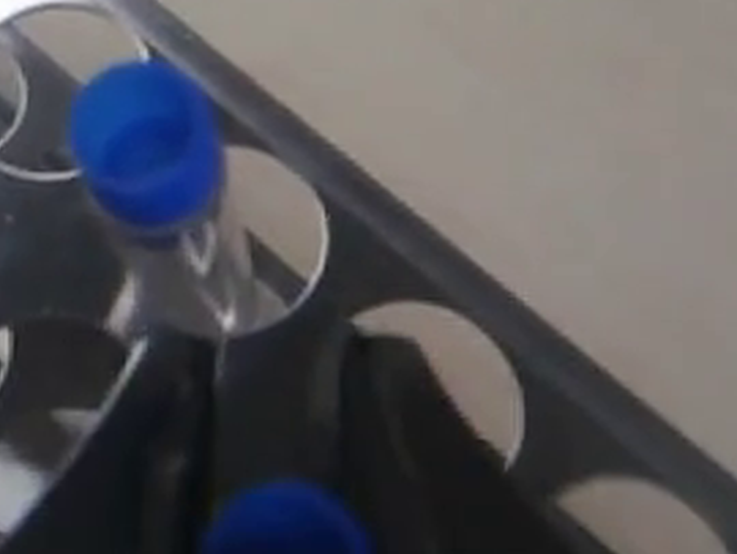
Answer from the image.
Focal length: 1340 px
Input: Depth to the spot at pixel x=309, y=214, please.
A) 14.9 centimetres B) 10.4 centimetres C) 30.4 centimetres D) 21.3 centimetres
Output: A
Input: The spot at pixel x=571, y=105 from the spot at pixel x=552, y=88, distance? I need it in centimeters.
Output: 0.5 centimetres.
Input: Kindly provide the distance between the spot at pixel x=77, y=495 and the spot at pixel x=309, y=214.
A) 6.4 centimetres B) 3.1 centimetres
Output: A
